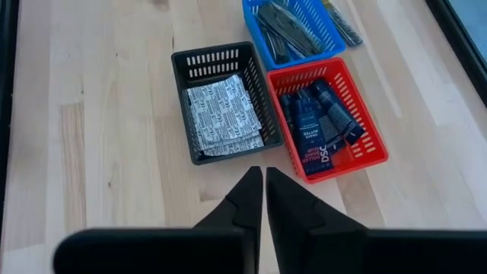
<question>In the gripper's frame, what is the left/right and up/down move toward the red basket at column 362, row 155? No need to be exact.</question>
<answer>right by 0.15 m; down by 0.08 m</answer>
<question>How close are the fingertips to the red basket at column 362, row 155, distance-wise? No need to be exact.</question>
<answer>0.27 m</answer>
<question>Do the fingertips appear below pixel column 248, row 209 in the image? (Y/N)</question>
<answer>N</answer>
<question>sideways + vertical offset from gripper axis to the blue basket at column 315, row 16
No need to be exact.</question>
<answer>right by 0.10 m; up by 0.10 m</answer>
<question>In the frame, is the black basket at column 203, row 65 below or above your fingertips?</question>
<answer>above</answer>
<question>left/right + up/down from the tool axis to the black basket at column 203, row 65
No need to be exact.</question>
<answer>left by 0.07 m; up by 0.03 m</answer>
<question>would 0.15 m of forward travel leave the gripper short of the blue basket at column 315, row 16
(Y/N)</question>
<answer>Y</answer>
